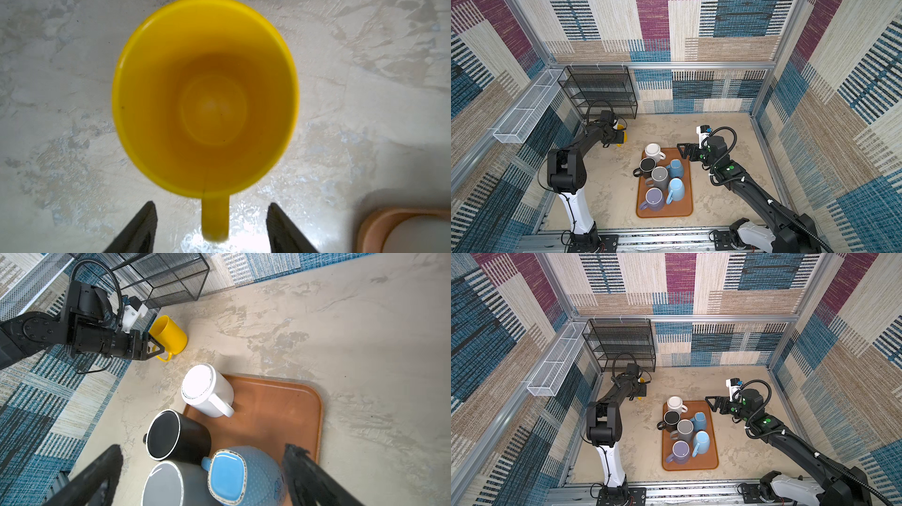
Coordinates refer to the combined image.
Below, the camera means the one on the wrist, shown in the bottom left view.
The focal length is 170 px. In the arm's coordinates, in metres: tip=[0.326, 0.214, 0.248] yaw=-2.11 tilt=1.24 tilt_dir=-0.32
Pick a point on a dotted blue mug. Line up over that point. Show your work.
Dotted blue mug: pixel (228, 475)
Where the gripper would land: (292, 491)
Gap right in the picture: about -0.045 m
Gap up in the picture: about 0.011 m
Picture right, in the arm's axes = (cos(yaw), sin(yaw)) = (cos(-2.11), sin(-2.11)) = (-0.513, -0.858)
Picture up, in the arm's axes = (-sin(yaw), cos(yaw)) = (0.858, -0.513)
Move = gap right * picture right + gap up * picture up = -0.045 * (-0.513, -0.858) + 0.011 * (0.858, -0.513) = (0.033, 0.033) m
New position = tip + move = (0.326, 0.214) + (0.033, 0.033) = (0.359, 0.247) m
Distance to move = sqrt(0.033^2 + 0.033^2) = 0.047 m
Already lined up (within 0.02 m)? 0.047 >= 0.02, so no
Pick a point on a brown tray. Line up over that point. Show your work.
Brown tray: pixel (279, 398)
Where the gripper would land: (292, 491)
Gap right in the picture: about 0.022 m (measured in the arm's xy plane; from this camera angle, the point appears left of the landing spot)
Gap up in the picture: about 0.127 m
Picture right, in the arm's axes = (cos(yaw), sin(yaw)) = (cos(-2.11), sin(-2.11)) = (-0.513, -0.858)
Picture up, in the arm's axes = (-sin(yaw), cos(yaw)) = (0.858, -0.513)
Move = gap right * picture right + gap up * picture up = 0.022 * (-0.513, -0.858) + 0.127 * (0.858, -0.513) = (0.098, -0.084) m
New position = tip + move = (0.326, 0.214) + (0.098, -0.084) = (0.424, 0.130) m
Distance to move = sqrt(0.098^2 + (-0.084)^2) = 0.129 m
Already lined up (within 0.02 m)? 0.129 >= 0.02, so no
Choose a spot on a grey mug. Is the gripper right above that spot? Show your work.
Grey mug: pixel (164, 485)
Where the gripper would land: (292, 491)
Gap right in the picture: about -0.138 m
Gap up in the picture: about 0.007 m
Picture right, in the arm's axes = (cos(yaw), sin(yaw)) = (cos(-2.11), sin(-2.11)) = (-0.513, -0.858)
Picture up, in the arm's axes = (-sin(yaw), cos(yaw)) = (0.858, -0.513)
Move = gap right * picture right + gap up * picture up = -0.138 * (-0.513, -0.858) + 0.007 * (0.858, -0.513) = (0.077, 0.115) m
New position = tip + move = (0.326, 0.214) + (0.077, 0.115) = (0.403, 0.329) m
Distance to move = sqrt(0.077^2 + 0.115^2) = 0.138 m
Lined up (within 0.02 m)? 0.138 >= 0.02, so no
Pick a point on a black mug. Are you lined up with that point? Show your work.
Black mug: pixel (164, 435)
Where the gripper would land: (292, 491)
Gap right in the picture: about -0.162 m
Gap up in the picture: about 0.077 m
Picture right, in the arm's axes = (cos(yaw), sin(yaw)) = (cos(-2.11), sin(-2.11)) = (-0.513, -0.858)
Picture up, in the arm's axes = (-sin(yaw), cos(yaw)) = (0.858, -0.513)
Move = gap right * picture right + gap up * picture up = -0.162 * (-0.513, -0.858) + 0.077 * (0.858, -0.513) = (0.149, 0.099) m
New position = tip + move = (0.326, 0.214) + (0.149, 0.099) = (0.475, 0.313) m
Distance to move = sqrt(0.149^2 + 0.099^2) = 0.179 m
Lined up (within 0.02 m)? 0.179 >= 0.02, so no
